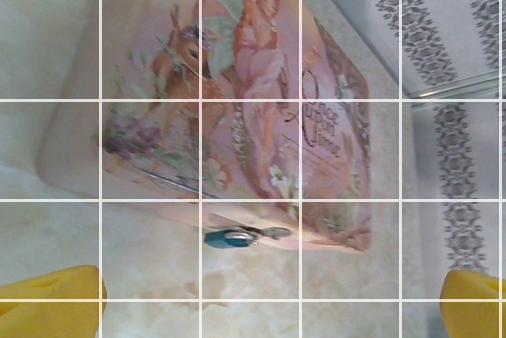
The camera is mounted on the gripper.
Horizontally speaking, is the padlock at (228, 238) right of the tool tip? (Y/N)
N
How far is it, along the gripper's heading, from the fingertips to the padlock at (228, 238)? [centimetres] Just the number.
11.8
